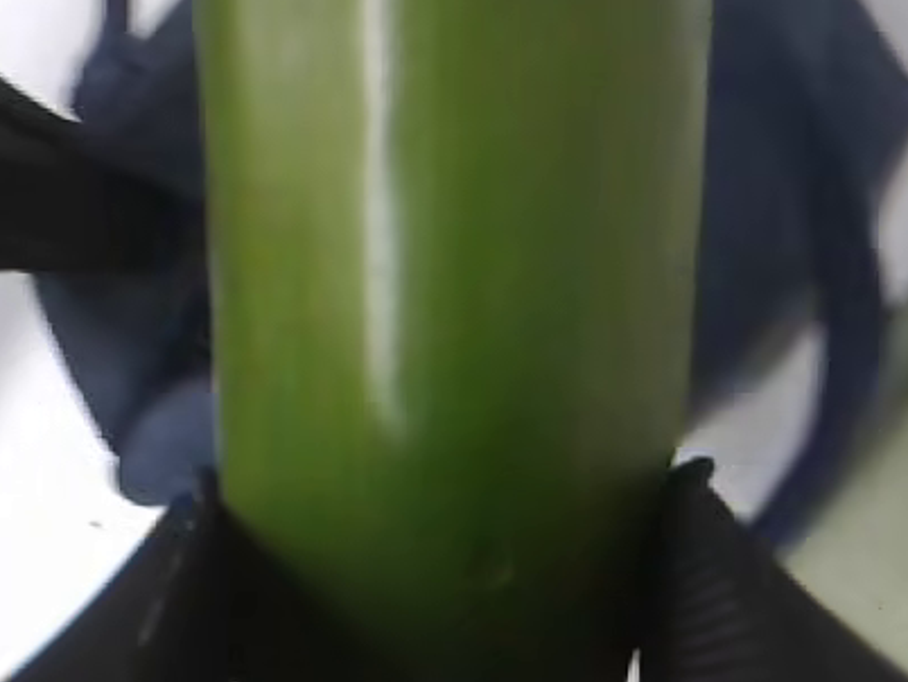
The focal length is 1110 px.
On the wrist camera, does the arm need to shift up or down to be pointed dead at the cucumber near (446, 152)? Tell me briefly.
Up, in the camera frame.

